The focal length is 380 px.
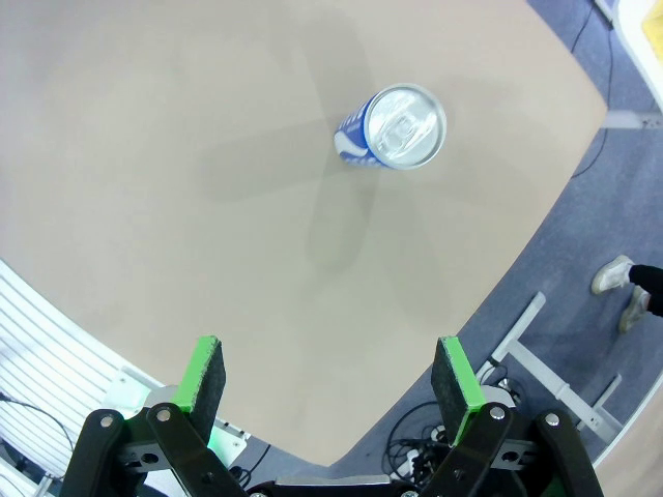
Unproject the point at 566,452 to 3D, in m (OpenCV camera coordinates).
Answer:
(0.059, 0.050, 0.072)

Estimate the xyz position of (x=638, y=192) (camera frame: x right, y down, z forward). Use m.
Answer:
(1.577, -0.328, 1.445)

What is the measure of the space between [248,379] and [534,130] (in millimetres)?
428

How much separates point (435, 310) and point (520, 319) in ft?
4.23

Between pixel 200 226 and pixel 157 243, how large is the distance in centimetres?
4.8

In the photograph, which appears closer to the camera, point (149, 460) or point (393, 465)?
point (149, 460)

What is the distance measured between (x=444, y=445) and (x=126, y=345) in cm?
140.3

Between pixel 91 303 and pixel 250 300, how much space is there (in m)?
0.18

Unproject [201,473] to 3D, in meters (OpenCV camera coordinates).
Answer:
(-0.029, 0.048, 0.069)

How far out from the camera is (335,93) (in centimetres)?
33.1

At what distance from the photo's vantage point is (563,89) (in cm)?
35.9

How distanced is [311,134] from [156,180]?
0.15 meters

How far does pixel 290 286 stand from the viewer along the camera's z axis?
37.2 cm

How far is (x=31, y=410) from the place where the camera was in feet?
1.65

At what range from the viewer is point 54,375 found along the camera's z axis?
489 millimetres

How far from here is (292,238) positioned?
360 millimetres

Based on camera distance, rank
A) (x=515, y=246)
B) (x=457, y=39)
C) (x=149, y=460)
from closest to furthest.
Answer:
(x=149, y=460), (x=457, y=39), (x=515, y=246)

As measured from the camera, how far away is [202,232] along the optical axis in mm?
346

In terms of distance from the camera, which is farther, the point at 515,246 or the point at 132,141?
the point at 515,246

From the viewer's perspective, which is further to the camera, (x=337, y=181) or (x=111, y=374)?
(x=111, y=374)

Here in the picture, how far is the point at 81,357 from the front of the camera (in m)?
0.48

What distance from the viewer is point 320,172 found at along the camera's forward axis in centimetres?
34.8

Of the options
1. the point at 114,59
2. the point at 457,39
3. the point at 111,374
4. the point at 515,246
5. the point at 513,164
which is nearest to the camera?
the point at 114,59
